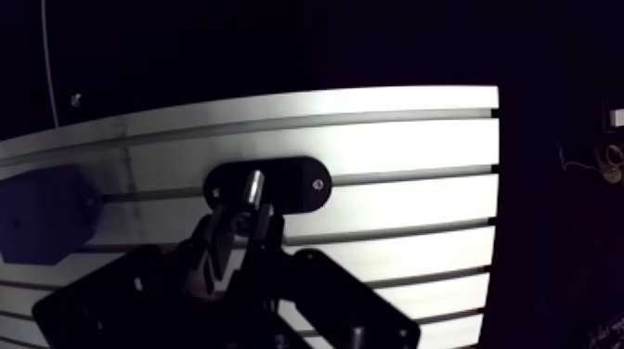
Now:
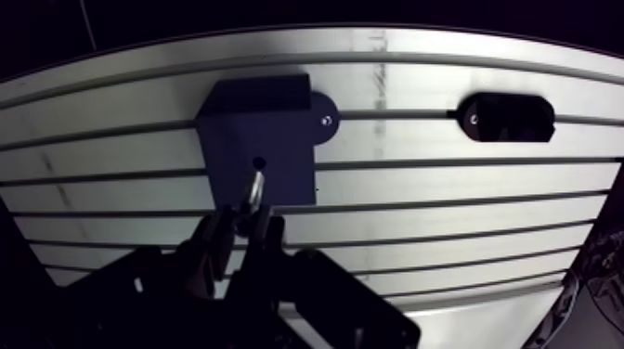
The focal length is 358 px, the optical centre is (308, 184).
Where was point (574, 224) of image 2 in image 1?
[449, 318]
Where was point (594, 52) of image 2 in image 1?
[381, 86]
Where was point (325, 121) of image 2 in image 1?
[88, 202]
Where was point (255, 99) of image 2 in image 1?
[22, 177]
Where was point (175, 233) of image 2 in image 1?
[26, 304]
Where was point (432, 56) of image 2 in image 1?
[170, 134]
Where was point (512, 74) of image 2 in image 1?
[257, 137]
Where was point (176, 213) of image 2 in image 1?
[25, 285]
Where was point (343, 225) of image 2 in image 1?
hidden
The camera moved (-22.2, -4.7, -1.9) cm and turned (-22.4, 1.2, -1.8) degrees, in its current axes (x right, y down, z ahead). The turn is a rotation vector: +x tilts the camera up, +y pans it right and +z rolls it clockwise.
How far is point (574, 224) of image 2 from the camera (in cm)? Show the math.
In image 1: (449, 318)
Lens distortion: too large to triangulate
Depth by eye ≈ 37.7 cm
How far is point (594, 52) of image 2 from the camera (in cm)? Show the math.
In image 1: (381, 86)
Lens distortion: too large to triangulate
Depth by eye ≈ 24.5 cm
